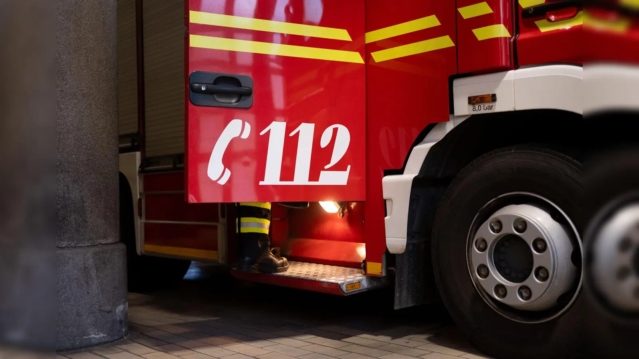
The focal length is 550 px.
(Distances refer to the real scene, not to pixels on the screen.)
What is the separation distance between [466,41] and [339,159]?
1.02 meters

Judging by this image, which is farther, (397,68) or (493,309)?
(397,68)

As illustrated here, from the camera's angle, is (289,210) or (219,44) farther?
(289,210)

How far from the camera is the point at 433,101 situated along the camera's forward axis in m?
3.09

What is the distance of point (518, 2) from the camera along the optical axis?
2.71 metres

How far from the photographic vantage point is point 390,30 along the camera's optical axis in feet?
11.0

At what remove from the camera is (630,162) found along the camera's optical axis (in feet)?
7.21

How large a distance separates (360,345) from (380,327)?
1.62ft

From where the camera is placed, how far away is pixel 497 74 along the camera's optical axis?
2.78m

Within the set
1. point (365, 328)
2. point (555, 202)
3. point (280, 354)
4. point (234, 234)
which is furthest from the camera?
point (234, 234)

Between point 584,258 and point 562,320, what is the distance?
355 mm

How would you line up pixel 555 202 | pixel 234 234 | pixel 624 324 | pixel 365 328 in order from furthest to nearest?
pixel 234 234 > pixel 365 328 > pixel 555 202 > pixel 624 324

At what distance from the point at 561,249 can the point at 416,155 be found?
97 centimetres

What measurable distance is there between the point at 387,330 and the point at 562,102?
1.82 metres

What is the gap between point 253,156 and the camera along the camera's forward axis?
3.18 meters

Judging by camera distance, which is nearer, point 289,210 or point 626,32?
point 626,32

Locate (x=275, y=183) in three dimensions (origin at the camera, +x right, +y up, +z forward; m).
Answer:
(-0.26, -0.02, 3.26)

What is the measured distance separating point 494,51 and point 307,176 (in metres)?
1.27

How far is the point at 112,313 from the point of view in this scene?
3410 millimetres

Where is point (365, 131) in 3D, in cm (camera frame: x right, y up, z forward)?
(29, 30, 349)

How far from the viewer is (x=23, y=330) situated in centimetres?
56

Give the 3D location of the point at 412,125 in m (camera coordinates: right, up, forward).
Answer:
(0.54, 0.31, 3.21)

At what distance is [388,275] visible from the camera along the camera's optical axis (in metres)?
3.50
